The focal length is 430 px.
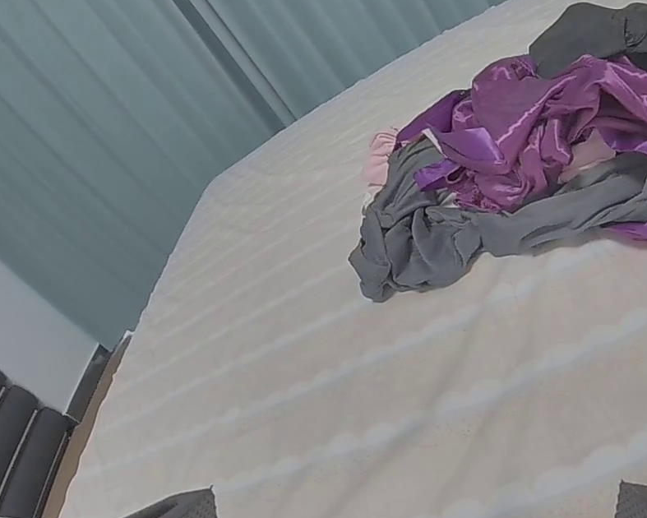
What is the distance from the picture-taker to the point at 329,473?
29.4 cm

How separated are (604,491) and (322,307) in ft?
1.07

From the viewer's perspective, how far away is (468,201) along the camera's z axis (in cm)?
37.7

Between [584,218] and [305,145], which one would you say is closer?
[584,218]

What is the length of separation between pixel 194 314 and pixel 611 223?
0.59m

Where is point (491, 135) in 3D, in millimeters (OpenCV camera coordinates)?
(127, -97, 306)

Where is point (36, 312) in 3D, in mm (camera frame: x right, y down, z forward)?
(-1489, 253, 2027)

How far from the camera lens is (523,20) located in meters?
0.79

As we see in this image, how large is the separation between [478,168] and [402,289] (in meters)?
0.13

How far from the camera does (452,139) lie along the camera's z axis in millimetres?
350

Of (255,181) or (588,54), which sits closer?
(588,54)

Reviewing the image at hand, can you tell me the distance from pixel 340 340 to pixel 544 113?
10.31 inches

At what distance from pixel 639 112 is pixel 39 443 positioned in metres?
2.28

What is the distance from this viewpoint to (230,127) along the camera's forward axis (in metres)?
1.61

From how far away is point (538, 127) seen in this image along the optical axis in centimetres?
28.0

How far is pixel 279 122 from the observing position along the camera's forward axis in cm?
158.4

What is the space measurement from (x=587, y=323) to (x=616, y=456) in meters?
0.10

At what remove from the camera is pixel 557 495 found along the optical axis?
0.601 ft

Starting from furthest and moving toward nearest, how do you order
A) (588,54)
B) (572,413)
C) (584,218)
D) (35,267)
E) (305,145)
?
(35,267) → (305,145) → (588,54) → (584,218) → (572,413)

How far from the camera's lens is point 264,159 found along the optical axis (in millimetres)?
1156

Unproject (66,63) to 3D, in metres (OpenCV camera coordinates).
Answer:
(-0.996, -0.735, 1.463)

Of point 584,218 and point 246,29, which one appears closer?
point 584,218

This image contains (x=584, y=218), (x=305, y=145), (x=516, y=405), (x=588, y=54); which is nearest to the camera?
(x=516, y=405)
